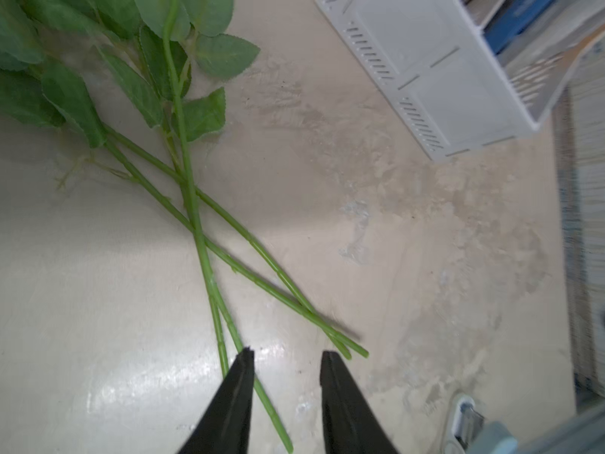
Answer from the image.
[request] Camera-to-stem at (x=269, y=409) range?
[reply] 21 cm.
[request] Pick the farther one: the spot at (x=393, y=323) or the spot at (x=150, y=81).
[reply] The spot at (x=393, y=323).
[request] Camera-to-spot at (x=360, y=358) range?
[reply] 24 cm.
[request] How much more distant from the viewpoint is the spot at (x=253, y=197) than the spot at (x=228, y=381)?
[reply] 13 cm.
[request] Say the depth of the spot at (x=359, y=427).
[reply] 6 cm.
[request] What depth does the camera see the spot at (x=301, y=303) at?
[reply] 22 cm.
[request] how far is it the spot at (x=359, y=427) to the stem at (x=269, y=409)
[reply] 18 cm.
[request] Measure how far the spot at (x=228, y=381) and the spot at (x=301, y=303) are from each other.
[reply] 15 cm.
